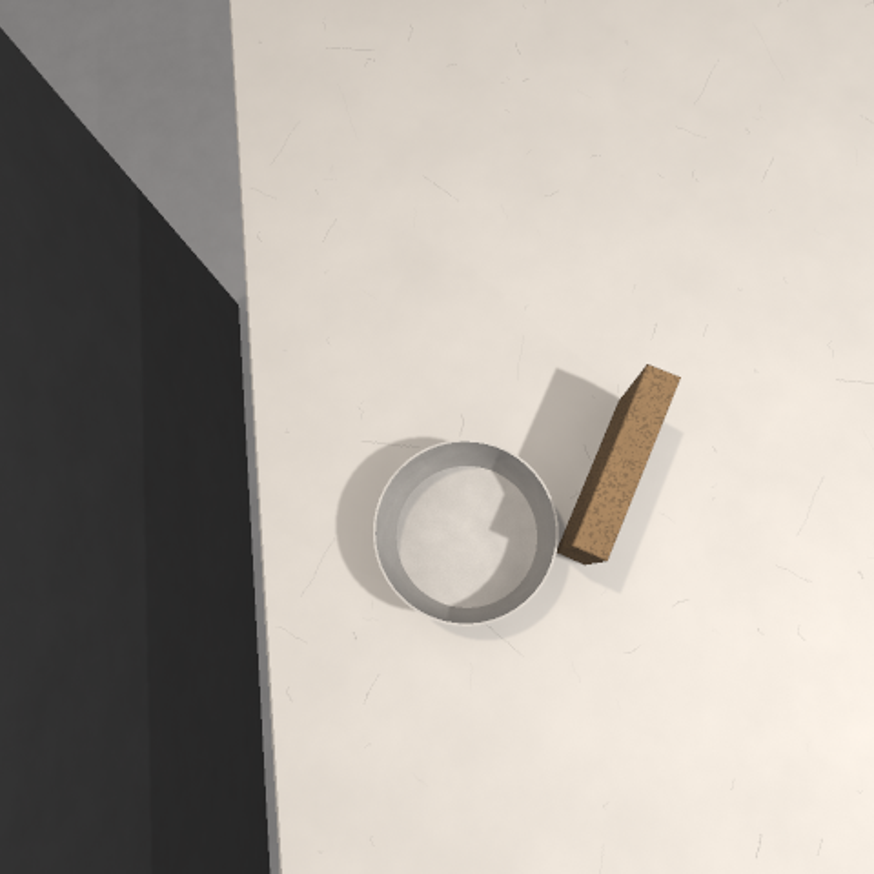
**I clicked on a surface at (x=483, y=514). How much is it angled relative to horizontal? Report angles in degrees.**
Roughly 0°

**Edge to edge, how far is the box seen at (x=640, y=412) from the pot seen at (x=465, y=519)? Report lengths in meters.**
Roughly 0.005 m

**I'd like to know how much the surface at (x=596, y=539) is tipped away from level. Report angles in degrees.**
Roughly 0°

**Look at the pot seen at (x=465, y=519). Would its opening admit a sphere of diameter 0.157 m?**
No

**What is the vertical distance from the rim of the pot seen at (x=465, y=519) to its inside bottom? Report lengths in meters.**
Roughly 0.046 m

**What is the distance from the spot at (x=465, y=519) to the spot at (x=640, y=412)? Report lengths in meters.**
Roughly 0.139 m

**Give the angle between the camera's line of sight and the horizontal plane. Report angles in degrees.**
Roughly 77°

